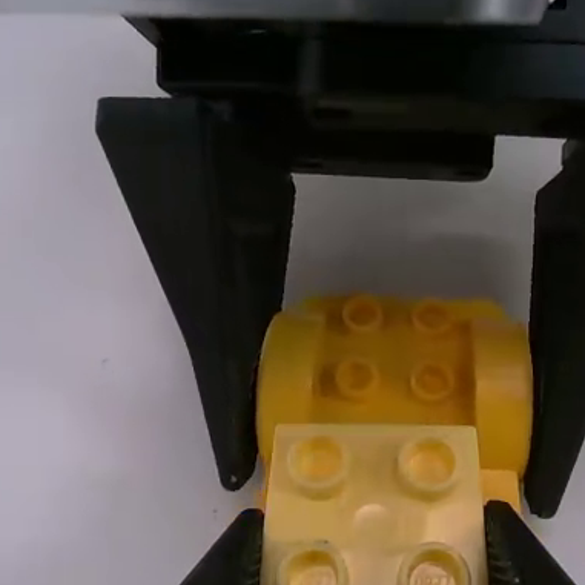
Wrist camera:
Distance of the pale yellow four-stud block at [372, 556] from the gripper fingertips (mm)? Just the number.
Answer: 3
